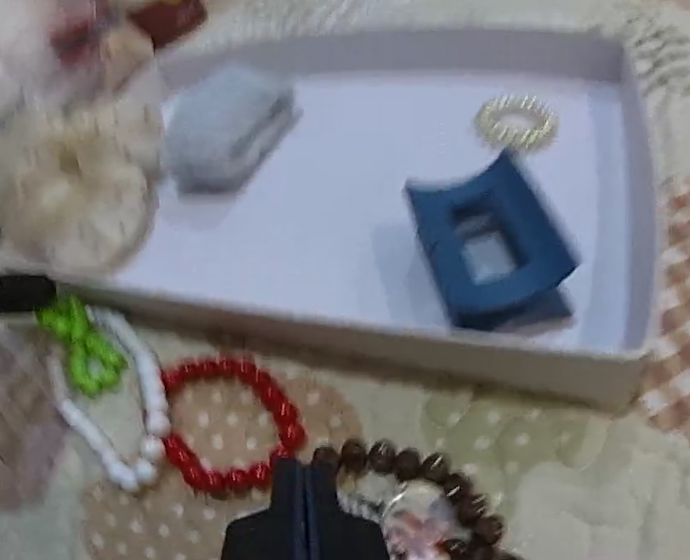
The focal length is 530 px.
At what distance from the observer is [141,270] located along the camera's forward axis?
0.26 metres

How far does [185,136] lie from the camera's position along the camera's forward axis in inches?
10.64

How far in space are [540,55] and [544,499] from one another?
24.3 cm

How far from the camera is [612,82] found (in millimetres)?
263

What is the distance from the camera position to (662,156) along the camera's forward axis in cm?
22.2

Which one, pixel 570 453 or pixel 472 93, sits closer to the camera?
pixel 570 453

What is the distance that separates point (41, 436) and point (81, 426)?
3.4 centimetres

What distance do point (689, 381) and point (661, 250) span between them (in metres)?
0.05

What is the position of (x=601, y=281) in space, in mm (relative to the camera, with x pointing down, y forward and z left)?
(-2, 189, -102)

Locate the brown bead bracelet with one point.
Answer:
(451, 487)

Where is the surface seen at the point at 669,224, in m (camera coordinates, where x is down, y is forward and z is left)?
(-0.028, 0.197, -0.143)

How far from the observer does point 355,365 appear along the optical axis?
19.6 cm

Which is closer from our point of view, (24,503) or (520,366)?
(520,366)

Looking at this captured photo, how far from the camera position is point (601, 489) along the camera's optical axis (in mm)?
142

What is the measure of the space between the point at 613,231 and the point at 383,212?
4.11 inches

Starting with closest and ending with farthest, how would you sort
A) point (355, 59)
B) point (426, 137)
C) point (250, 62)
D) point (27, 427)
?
1. point (27, 427)
2. point (426, 137)
3. point (355, 59)
4. point (250, 62)

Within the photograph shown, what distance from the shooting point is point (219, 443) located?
0.19 metres

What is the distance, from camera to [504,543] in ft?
0.46
